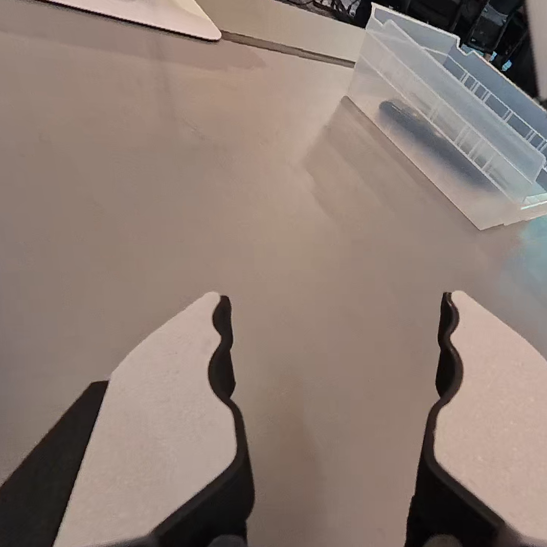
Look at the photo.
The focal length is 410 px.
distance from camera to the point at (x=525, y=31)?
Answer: 393.4 cm.
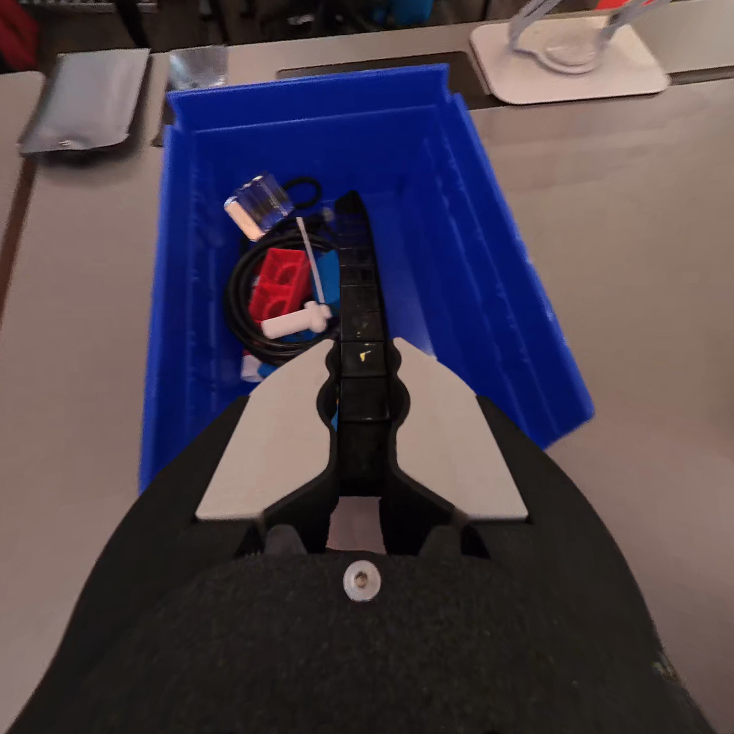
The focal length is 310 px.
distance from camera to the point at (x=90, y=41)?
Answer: 154.4 cm.
